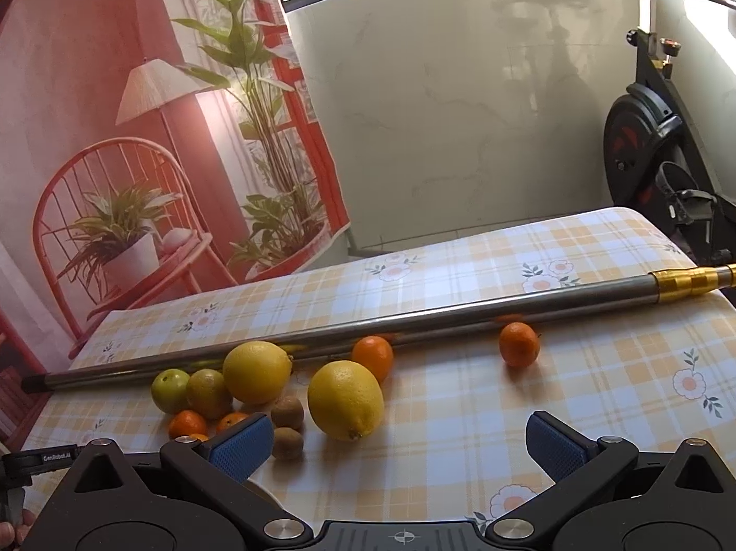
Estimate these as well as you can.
Prompt: Exceeds 4 inches in width: the big lemon at pixel x=345, y=400?
Response: no

Prompt: What is the direct line distance between the long metal pole at pixel x=366, y=327 and the big lemon at pixel x=345, y=400? I need it in inches.
Response: 3.8

